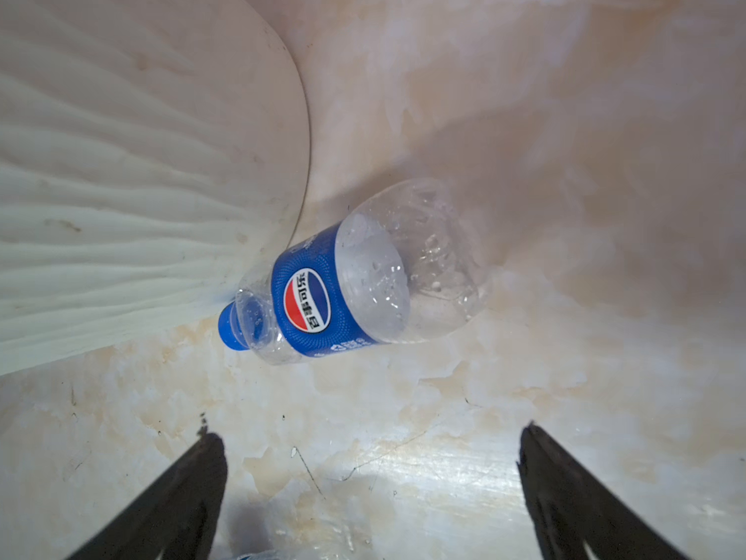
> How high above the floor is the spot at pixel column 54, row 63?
It's 0.129 metres up.
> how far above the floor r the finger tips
I'd estimate 0.090 metres.
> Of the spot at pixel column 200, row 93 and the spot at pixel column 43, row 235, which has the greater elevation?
It's the spot at pixel column 43, row 235.
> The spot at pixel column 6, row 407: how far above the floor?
It's 0.000 metres up.
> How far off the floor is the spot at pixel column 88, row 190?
It's 0.118 metres up.
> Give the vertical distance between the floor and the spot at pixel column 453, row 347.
It's 0.000 metres up.
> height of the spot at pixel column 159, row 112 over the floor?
Its height is 0.099 metres.
